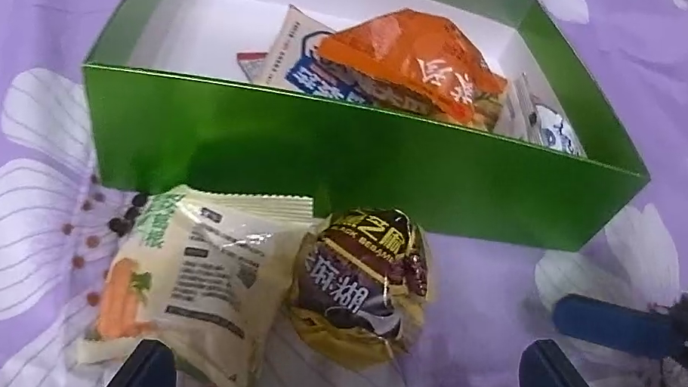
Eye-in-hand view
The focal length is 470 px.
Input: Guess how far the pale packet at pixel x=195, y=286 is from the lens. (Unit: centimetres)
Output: 15.0 cm
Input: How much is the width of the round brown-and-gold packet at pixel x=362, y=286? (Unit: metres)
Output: 0.050 m
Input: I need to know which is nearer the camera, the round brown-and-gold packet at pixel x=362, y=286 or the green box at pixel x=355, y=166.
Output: The round brown-and-gold packet
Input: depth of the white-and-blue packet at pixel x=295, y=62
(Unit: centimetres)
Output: 23.1 cm
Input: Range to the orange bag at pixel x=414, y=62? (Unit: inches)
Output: 8.3 in
